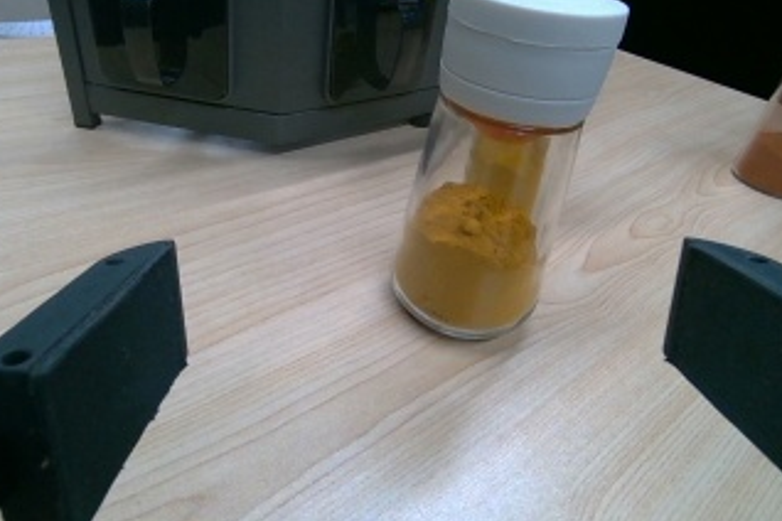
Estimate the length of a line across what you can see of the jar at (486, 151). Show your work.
Physical span ≈ 5.4 cm
Opposite edges: (429, 133), (570, 178)
Apparent span = √((570 − 429)² + (178 − 133)²) = 148 px
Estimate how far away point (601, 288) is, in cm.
26.9
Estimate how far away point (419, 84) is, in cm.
38.6
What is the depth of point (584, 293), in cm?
26.3
